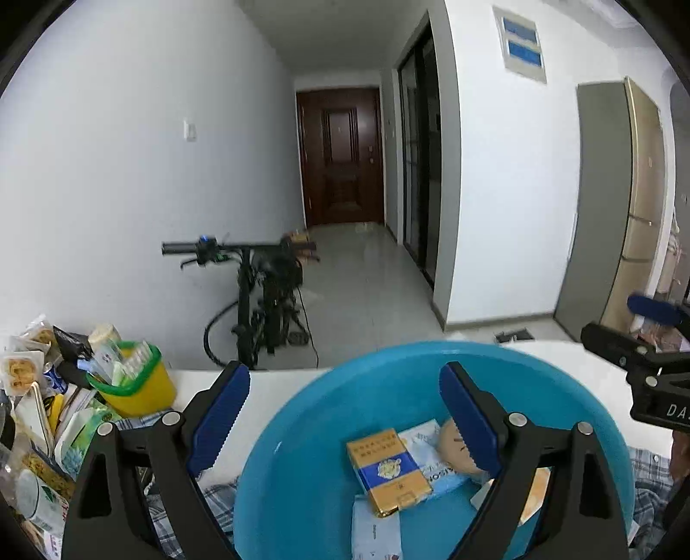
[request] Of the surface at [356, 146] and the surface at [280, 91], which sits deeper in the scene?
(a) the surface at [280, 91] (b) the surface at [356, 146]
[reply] b
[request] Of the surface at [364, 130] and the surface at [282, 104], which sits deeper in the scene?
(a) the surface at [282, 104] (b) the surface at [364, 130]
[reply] b
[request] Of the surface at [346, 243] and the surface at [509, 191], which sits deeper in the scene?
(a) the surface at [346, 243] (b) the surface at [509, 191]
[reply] a
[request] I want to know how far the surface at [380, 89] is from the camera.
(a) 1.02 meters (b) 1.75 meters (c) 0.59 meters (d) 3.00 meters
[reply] d
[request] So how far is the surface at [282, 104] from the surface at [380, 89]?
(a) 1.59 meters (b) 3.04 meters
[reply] a
